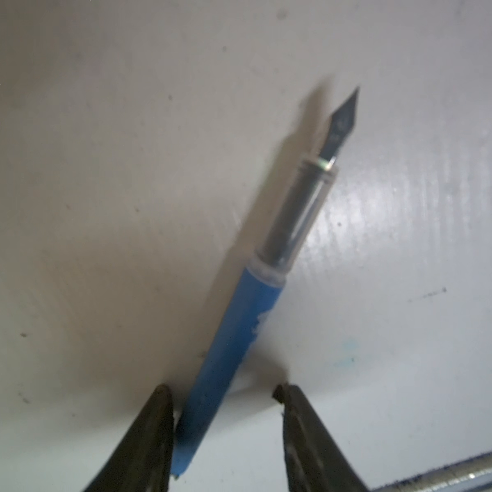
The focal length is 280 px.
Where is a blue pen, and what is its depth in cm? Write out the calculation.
Position in the image: (261, 282)
Endpoints: (244, 270), (281, 289)
Size in the image = √((281 - 244)² + (289 - 270)²) = 42 px
Physical size ≈ 1.2 cm
Depth = focal length · physical size / size in the image = 280 · 1.2 / 42 = 8.0 cm
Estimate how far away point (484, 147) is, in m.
0.071
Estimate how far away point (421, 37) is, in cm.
6.1
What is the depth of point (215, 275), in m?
0.081
